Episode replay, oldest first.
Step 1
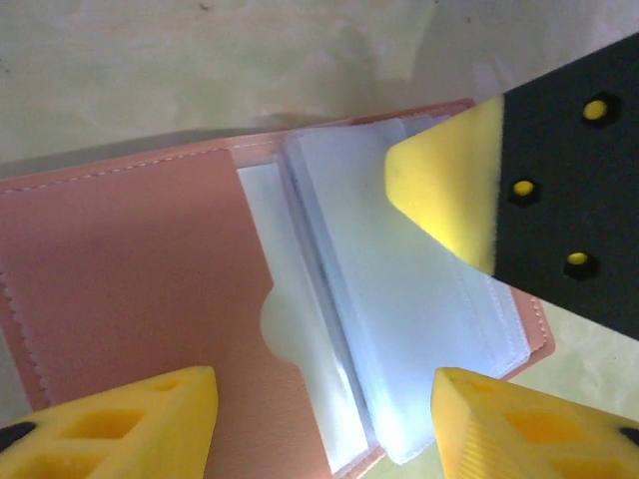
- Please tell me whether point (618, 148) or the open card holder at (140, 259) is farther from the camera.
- The open card holder at (140, 259)
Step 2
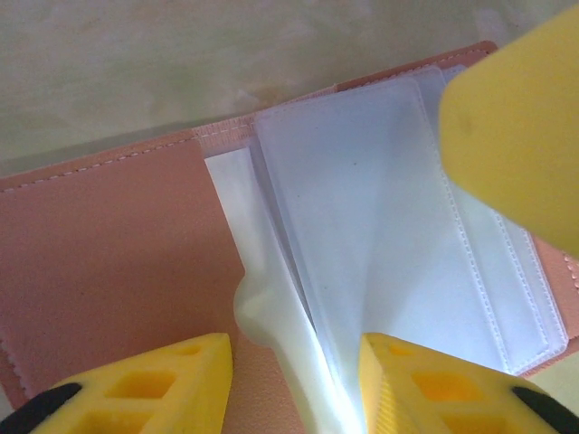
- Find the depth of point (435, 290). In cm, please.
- About 11.0 cm
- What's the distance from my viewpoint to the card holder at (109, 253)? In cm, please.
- About 9.1 cm
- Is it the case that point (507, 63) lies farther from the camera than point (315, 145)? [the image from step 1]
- Yes
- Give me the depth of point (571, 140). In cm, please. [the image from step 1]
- About 6.7 cm
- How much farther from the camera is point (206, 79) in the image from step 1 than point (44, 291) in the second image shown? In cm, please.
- 2.4 cm
